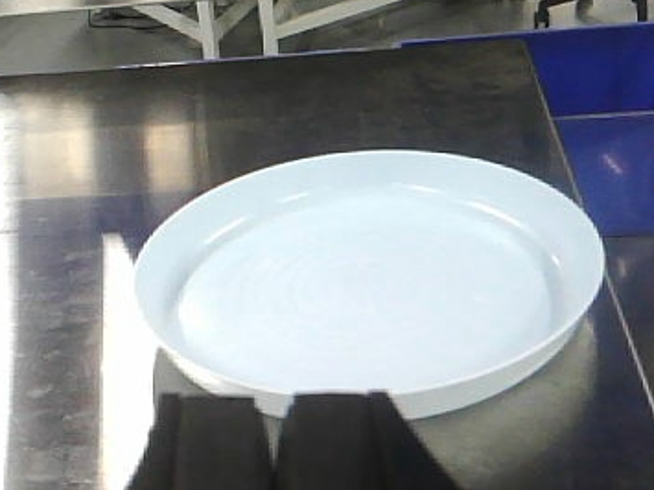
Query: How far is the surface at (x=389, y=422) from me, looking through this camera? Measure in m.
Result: 0.103 m
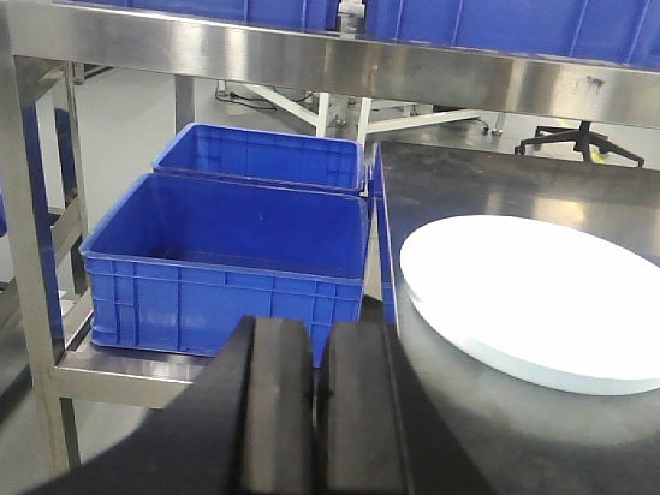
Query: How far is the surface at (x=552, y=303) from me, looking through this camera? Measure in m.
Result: 0.383 m
